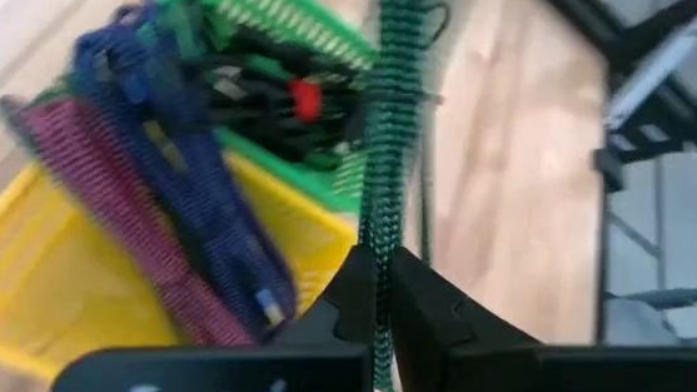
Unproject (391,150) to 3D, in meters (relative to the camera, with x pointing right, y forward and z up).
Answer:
(0.010, 0.101, 0.011)

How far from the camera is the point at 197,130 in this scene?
174 millimetres

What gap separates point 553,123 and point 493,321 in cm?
45.0

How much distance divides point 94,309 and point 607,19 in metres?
0.656

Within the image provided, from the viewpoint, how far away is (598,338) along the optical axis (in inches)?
15.55

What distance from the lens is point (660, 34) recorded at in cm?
50.2

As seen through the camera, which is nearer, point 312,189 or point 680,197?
point 312,189

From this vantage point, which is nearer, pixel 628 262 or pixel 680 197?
pixel 628 262

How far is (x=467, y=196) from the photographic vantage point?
355 millimetres

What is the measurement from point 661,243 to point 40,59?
263.4 cm

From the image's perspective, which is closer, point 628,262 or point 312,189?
point 312,189

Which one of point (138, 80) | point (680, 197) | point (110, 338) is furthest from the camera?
point (680, 197)

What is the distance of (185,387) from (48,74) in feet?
0.812

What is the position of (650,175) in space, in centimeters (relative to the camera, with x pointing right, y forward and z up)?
(168.1, 224.7, 11.2)

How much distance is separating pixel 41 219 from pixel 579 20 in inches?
23.98

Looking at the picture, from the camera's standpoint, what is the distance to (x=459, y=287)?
32.4 centimetres

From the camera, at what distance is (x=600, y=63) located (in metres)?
0.547

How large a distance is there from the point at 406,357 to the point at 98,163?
0.415 feet

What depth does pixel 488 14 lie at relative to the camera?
0.442 metres

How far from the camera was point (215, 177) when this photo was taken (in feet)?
0.602

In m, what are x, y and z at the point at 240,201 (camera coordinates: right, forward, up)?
(-0.052, 0.197, -0.002)

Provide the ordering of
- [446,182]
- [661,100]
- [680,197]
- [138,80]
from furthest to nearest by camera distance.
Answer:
1. [680,197]
2. [661,100]
3. [446,182]
4. [138,80]

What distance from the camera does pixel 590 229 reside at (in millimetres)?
436
